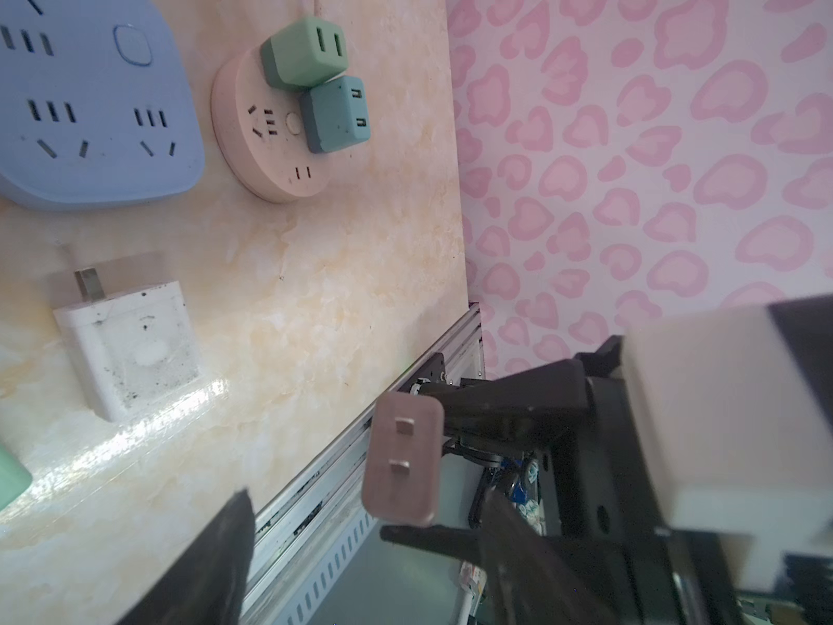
Question: sideways move needed to align with the teal plug at (335, 105) in millimeters? Tell me briefly.
Answer: 18 mm to the left, approximately.

Question: Wrist camera view: which way, up or down, to aim the gripper at the teal plug at (335, 105)? Tell me briefly.
Answer: In the picture, up.

Question: How far should the end effector advance along its axis to be level with the teal plug at (335, 105) in millimeters? Tell me briefly.
Answer: Approximately 227 mm.

